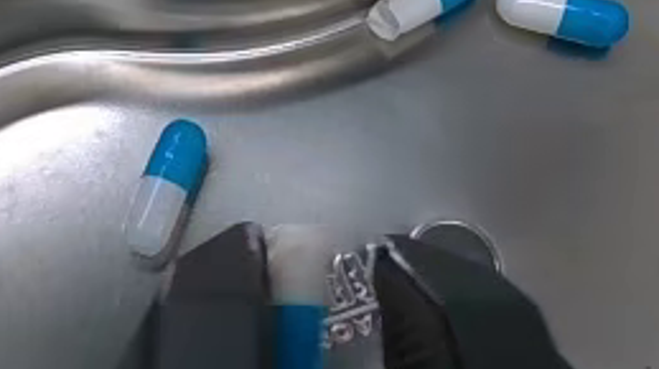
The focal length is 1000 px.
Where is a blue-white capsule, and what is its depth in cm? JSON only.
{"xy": [176, 169], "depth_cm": 15.0}
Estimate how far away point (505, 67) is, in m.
0.16
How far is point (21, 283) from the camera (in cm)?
14.9
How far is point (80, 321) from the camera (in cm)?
14.8
